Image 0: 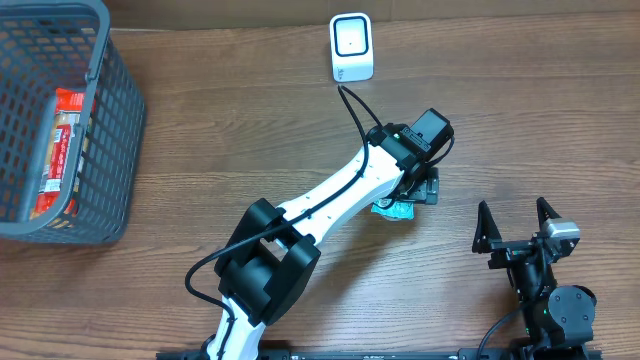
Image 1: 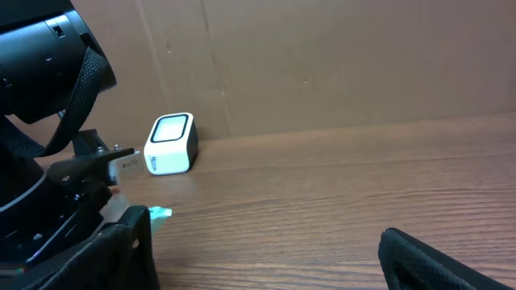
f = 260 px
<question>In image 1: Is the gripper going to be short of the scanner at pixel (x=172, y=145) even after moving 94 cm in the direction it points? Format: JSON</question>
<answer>{"estimate": false}</answer>
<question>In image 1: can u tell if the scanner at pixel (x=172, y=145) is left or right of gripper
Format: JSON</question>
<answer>{"estimate": "left"}</answer>
